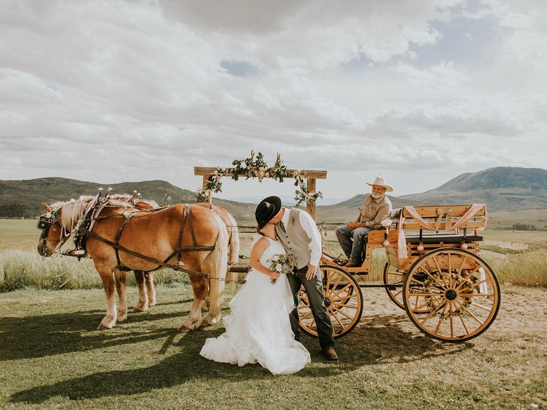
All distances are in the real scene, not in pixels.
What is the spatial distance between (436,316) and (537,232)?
88.0 meters

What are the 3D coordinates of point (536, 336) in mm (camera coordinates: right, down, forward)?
(4373, 2183, 5890)

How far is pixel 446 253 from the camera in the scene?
5.59 meters

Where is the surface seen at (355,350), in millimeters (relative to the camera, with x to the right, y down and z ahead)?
(1218, 2150, 5253)

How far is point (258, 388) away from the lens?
4.10 metres

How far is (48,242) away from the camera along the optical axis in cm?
681

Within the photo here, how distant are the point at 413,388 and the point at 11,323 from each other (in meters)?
6.80

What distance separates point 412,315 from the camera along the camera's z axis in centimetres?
545

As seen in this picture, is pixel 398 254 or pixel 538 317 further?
pixel 538 317

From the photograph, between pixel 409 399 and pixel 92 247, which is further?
pixel 92 247

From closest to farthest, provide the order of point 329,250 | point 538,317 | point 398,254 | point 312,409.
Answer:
point 312,409, point 398,254, point 538,317, point 329,250

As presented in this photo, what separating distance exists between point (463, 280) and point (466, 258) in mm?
359

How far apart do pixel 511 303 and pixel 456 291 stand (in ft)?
12.0

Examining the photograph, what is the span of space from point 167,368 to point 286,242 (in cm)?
225

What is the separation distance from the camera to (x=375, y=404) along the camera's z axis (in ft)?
12.4

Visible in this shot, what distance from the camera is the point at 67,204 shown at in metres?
6.70

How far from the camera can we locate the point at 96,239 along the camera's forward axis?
20.9ft

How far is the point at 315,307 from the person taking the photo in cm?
497

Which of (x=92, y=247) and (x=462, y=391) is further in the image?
(x=92, y=247)

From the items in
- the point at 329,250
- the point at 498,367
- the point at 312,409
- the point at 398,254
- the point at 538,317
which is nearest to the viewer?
the point at 312,409

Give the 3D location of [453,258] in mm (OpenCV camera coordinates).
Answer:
(2893, 866, 5700)

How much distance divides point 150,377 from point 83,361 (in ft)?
3.89

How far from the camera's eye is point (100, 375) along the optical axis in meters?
4.43
